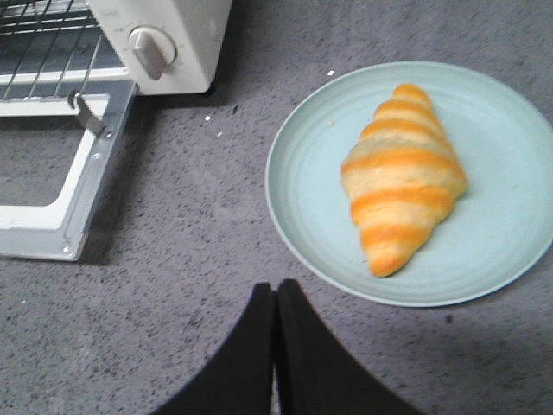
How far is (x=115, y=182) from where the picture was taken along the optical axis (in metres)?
0.37

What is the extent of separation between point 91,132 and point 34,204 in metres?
0.09

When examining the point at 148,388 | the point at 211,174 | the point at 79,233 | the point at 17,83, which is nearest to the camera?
the point at 148,388

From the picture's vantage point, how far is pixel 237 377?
71mm

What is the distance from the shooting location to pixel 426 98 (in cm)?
32.7

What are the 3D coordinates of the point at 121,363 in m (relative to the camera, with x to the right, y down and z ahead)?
(-0.107, 0.111, 0.288)

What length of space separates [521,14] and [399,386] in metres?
0.35

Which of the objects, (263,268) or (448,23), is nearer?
(263,268)

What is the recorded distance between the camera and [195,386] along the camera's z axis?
0.07 meters

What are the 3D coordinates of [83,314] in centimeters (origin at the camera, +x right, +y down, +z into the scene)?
(-14.3, 8.4, 31.1)

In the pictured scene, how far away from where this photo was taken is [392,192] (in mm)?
273

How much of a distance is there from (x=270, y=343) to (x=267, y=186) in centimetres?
23.0

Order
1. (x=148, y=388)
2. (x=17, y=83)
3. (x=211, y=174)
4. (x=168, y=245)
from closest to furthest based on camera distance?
1. (x=148, y=388)
2. (x=168, y=245)
3. (x=211, y=174)
4. (x=17, y=83)

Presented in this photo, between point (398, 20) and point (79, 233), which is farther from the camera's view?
point (398, 20)

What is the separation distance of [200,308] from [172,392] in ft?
0.18

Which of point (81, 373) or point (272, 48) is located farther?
point (272, 48)

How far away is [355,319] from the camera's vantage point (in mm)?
278

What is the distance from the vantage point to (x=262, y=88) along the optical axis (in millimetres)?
401

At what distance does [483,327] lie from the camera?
0.861 ft

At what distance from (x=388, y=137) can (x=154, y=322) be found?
20.8cm

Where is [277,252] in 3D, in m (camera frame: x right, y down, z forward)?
(-0.002, 0.040, 0.311)

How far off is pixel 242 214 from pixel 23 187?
208 mm

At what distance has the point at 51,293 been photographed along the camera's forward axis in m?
0.32
